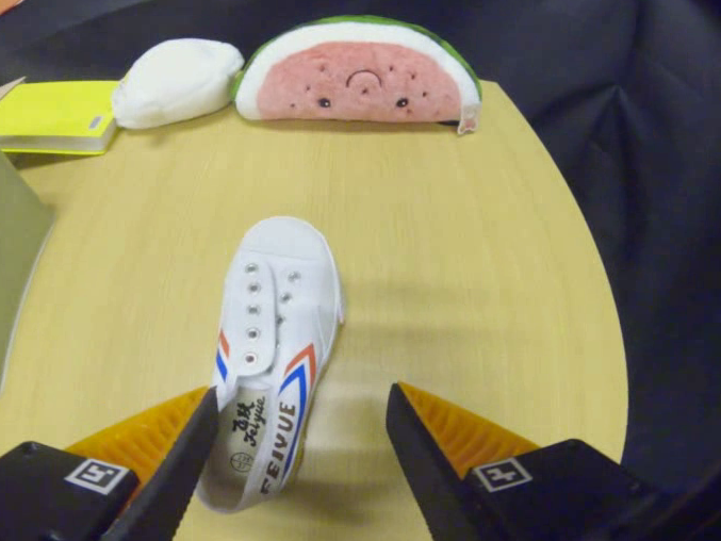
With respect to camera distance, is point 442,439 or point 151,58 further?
point 151,58

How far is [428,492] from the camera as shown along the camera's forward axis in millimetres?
88

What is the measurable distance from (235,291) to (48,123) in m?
0.450

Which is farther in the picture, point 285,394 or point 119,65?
point 119,65

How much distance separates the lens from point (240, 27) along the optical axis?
446 millimetres

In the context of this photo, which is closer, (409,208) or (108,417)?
(108,417)

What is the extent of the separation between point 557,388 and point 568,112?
74.2cm

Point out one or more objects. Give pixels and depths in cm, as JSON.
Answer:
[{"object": "watermelon-slice plush", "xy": [359, 76], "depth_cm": 31.2}, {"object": "wooden table", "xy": [455, 268], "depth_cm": 29.7}, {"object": "white canvas shoe", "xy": [273, 347], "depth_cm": 19.2}, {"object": "white plush", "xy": [176, 81], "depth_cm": 30.6}, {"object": "yellow book", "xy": [51, 116], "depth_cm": 29.6}]

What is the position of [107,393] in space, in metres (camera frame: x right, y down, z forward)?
(-0.194, 0.118, 0.200)

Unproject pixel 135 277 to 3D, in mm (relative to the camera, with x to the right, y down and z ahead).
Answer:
(-200, 9, 261)

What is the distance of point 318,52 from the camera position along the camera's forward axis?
294 mm

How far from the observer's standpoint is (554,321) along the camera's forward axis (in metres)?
0.276

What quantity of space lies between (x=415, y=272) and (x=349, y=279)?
5.8 centimetres

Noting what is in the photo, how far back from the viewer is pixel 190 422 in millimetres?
109

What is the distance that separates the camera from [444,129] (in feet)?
1.345

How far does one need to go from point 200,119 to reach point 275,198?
0.221 m

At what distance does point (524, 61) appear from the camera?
0.514 m

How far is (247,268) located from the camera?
0.731 ft
